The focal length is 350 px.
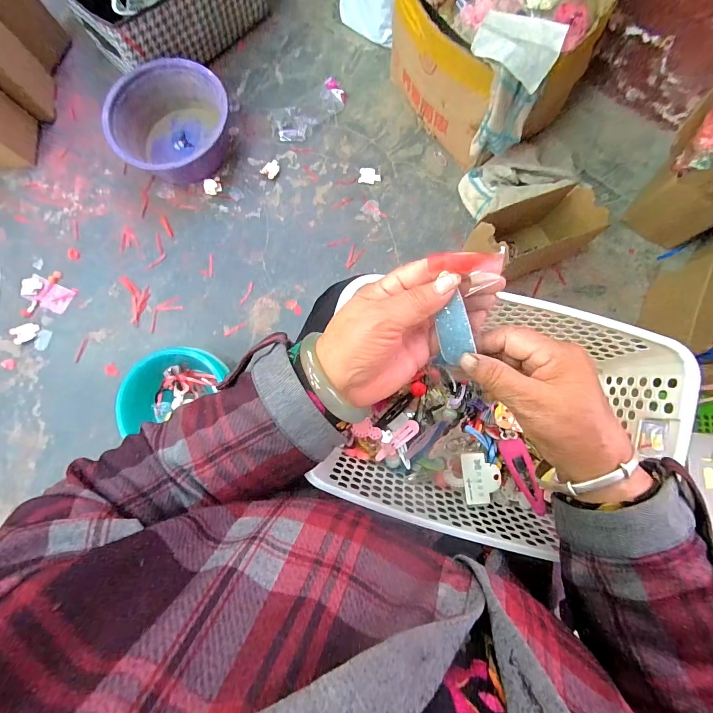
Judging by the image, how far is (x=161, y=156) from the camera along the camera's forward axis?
90.5cm

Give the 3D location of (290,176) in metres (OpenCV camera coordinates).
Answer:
(-0.169, -0.460, 0.898)

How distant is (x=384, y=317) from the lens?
22.5cm

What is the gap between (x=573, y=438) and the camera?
21.7cm

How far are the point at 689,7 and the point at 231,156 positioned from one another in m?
1.04

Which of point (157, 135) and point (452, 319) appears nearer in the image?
point (452, 319)

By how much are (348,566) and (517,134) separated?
0.86 meters

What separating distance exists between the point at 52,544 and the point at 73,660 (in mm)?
78

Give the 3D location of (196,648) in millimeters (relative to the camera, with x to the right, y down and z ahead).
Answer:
(-68, 124, 149)

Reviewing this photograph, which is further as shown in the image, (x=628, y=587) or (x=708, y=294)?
(x=708, y=294)

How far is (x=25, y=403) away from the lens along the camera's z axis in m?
0.82

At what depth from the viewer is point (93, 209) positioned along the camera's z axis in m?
0.89

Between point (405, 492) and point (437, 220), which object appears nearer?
point (405, 492)

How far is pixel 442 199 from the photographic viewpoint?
87.4cm

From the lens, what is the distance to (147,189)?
886mm

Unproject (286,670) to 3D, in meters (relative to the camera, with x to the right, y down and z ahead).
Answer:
(-0.029, 0.130, 0.145)

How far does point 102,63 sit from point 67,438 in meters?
1.07

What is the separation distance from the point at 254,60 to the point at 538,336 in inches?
46.68

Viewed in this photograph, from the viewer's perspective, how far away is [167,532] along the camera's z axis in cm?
19.3

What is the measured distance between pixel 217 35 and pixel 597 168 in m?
1.04

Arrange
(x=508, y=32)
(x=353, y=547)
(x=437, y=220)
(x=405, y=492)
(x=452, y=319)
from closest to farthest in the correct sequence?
(x=353, y=547) → (x=452, y=319) → (x=405, y=492) → (x=508, y=32) → (x=437, y=220)

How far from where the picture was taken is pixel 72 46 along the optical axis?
1030 millimetres

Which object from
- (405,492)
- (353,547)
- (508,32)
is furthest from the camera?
(508,32)
